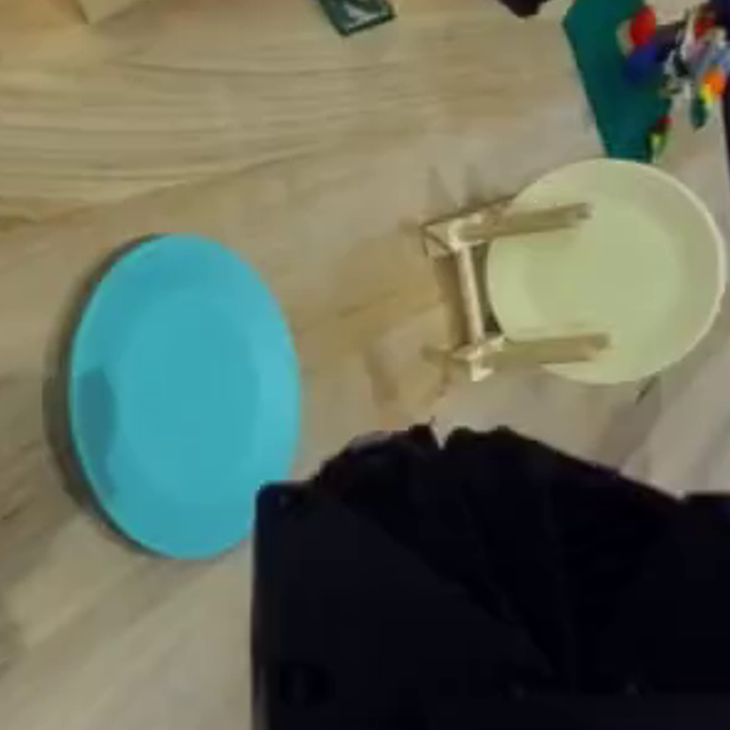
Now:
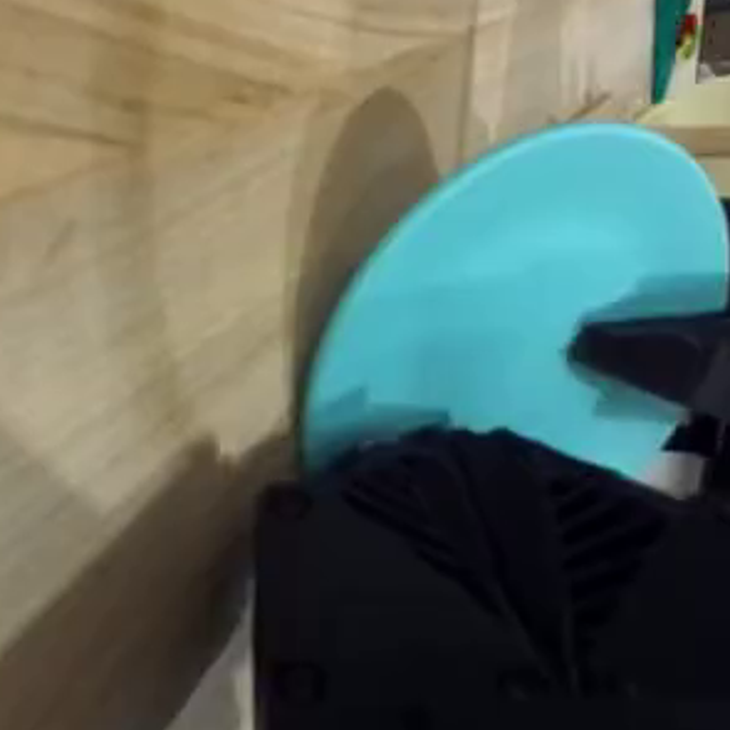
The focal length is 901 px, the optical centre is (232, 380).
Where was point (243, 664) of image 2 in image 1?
[35, 577]
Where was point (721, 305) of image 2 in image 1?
hidden
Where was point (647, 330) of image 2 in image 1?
hidden
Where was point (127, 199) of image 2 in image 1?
out of view
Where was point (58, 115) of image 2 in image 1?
out of view
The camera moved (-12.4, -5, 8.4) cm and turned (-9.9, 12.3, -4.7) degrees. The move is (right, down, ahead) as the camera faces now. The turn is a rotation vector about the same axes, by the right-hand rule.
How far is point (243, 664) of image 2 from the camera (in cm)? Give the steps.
In image 1: (35, 577)
Lens distortion: small
With the camera's turn undone = (35, 577) rotated by (9.9, -12.3, 4.7) degrees = (-185, 401)
Disparity in x = -185 − 243 = -428 px
Pixels from centre = -185 − 232 = -417 px
Depth = (focal length × move right − pixels from centre × move ahead) / disparity = (901 × (-12.4) − (-417) × 8.4) / (-428) = (-11172.4 − (-3502.8)) / (-428) = -7669.6 / (-428) = 17.9 cm
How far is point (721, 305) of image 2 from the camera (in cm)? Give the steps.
In image 1: hidden, so can't triangulate
Estimated depth ≈ 21.9 cm
